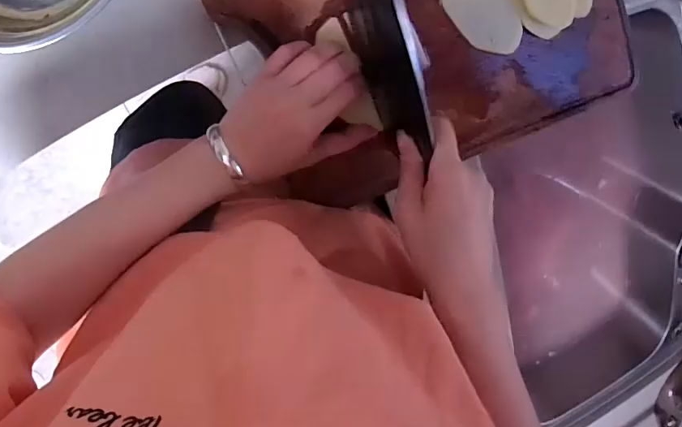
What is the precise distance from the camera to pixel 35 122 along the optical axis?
0.361 metres

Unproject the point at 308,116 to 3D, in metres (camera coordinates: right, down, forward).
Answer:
(-0.021, -0.067, 0.338)

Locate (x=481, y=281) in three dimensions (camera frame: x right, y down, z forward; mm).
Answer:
(94, 43, 320)

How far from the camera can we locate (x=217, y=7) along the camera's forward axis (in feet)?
1.124

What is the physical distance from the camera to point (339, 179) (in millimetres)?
409

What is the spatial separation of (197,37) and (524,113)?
0.964ft

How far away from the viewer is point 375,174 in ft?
1.371

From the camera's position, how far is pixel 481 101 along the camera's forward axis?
421mm

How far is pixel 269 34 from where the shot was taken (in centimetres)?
35.7

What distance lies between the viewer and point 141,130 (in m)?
0.549

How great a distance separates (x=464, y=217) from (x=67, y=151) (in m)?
1.151

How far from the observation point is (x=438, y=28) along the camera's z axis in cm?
38.9

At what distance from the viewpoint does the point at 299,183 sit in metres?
0.396

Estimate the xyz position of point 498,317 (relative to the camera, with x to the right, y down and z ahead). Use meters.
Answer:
(0.111, 0.069, 0.329)
